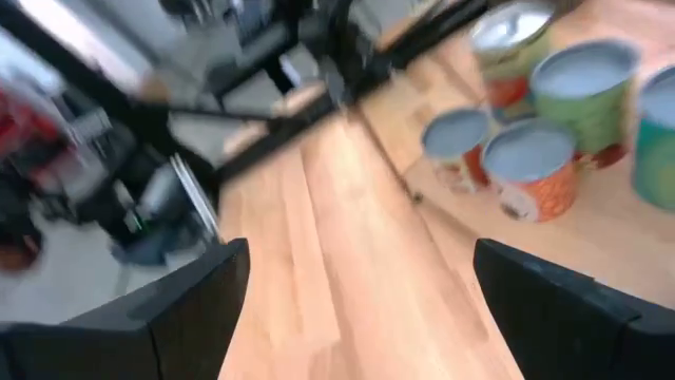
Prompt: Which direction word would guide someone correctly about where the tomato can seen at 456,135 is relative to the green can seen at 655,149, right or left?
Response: left

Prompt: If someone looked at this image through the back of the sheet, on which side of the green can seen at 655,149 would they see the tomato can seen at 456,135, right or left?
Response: right

